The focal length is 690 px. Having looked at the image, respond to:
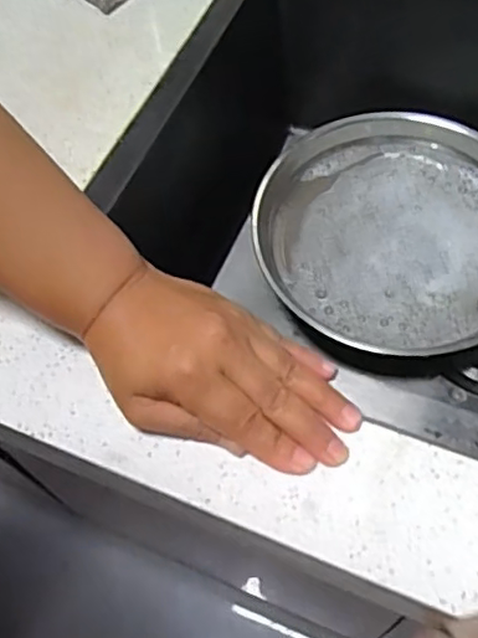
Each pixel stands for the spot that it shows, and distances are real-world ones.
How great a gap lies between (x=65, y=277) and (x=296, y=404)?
0.440 ft

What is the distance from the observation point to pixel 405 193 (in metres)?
0.646

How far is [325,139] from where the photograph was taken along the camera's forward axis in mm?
674

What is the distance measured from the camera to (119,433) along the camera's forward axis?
1.259 ft

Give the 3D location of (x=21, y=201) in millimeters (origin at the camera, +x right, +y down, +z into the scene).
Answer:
(-106, -58, 336)

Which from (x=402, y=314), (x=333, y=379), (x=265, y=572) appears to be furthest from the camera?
(x=265, y=572)

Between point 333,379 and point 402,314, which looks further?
point 402,314

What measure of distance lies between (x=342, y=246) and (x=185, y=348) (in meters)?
0.315

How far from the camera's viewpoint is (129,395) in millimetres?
356

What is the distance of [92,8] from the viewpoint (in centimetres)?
57.9

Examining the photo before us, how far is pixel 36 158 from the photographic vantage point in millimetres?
348

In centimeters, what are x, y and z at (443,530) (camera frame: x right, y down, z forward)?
(10.1, 10.3, 34.8)

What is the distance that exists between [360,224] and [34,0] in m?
0.359

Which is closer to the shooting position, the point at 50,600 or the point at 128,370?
the point at 128,370

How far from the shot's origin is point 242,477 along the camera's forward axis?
0.368 metres

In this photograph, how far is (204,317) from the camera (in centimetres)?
35.6

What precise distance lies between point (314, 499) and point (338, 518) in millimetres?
15

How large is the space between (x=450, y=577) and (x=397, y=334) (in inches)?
10.48

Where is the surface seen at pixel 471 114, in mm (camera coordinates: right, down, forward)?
(237, -209, 685)

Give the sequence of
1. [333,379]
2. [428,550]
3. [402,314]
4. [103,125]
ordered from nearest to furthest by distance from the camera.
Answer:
[428,550], [333,379], [103,125], [402,314]

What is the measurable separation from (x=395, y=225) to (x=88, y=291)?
35.7 cm

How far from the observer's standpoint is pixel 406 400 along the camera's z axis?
0.384m

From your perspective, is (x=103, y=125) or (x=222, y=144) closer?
(x=103, y=125)
